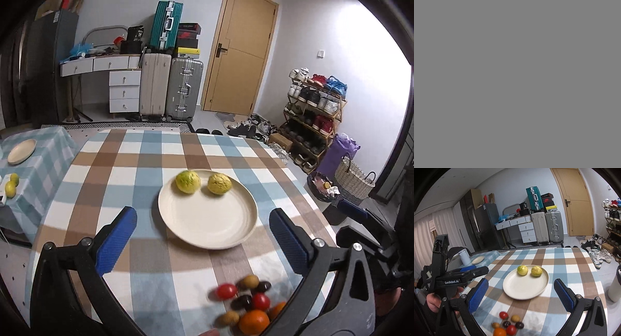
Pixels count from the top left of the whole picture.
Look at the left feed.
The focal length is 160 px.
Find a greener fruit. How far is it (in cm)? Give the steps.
Position in the image: (188, 181)
Edges: (181, 171), (194, 192)
Apparent span = √((194 − 181)² + (192 − 171)²) = 25 px
True span ≈ 5.0 cm
Distance = focal length × true span ÷ apparent span = 160 × 5.0 ÷ 25 = 32.0 cm
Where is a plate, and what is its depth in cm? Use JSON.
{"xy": [207, 227], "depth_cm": 27.9}
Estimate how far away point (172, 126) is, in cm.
168.8
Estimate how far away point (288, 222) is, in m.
0.081
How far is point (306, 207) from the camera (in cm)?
36.9
